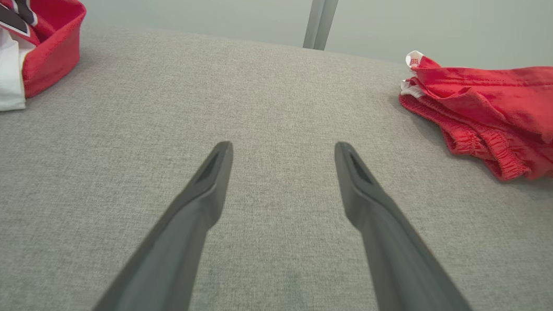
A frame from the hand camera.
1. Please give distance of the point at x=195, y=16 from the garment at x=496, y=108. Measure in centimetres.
It comes to 65.1 cm.
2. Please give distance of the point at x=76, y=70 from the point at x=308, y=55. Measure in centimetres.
It comes to 27.4 cm.
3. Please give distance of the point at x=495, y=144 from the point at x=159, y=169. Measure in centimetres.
It comes to 28.6 cm.
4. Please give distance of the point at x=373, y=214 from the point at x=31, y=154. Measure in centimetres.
It comes to 22.3 cm.
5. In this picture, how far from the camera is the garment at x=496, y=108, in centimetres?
About 22.5 cm from the camera.
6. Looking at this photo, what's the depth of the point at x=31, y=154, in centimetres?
Roughly 17.2 cm.
